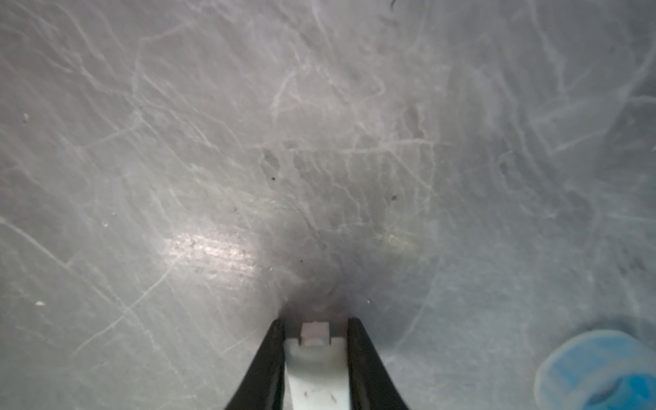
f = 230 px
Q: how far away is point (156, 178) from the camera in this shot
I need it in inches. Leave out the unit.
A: 3.3
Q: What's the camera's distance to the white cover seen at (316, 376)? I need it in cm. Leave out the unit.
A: 8.9
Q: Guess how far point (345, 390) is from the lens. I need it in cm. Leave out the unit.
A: 9.0
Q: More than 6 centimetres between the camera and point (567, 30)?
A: yep
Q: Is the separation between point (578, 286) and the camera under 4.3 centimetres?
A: nope
